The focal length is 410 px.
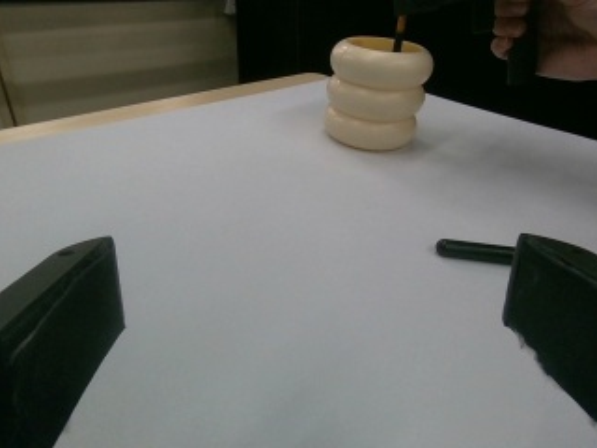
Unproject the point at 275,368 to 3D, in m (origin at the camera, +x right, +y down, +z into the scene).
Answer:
(-0.012, 0.072, 0.200)

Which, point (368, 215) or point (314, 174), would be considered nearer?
point (368, 215)

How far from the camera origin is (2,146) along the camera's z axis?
0.367 metres

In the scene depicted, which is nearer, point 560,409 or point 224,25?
point 560,409

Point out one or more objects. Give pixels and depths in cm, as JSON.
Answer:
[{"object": "cream ringed holder", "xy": [379, 92], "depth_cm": 39.9}, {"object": "stick", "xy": [398, 34], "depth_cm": 42.0}, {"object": "black make-up brush", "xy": [474, 249], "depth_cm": 28.9}]

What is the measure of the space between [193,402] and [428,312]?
0.467 feet

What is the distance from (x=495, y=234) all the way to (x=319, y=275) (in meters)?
0.154

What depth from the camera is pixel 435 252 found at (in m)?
0.294

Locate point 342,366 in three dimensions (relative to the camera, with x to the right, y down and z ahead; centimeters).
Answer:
(2.2, 7.2, 20.5)

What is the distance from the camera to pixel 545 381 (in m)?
0.212

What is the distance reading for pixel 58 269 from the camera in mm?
71

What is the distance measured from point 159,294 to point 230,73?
71.68 inches

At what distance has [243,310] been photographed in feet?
0.753

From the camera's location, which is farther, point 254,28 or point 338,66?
point 254,28

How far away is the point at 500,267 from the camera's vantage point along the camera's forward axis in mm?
288

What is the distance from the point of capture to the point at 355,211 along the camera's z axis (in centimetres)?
33.0

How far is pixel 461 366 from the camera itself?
8.43 inches

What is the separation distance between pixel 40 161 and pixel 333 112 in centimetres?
29.1
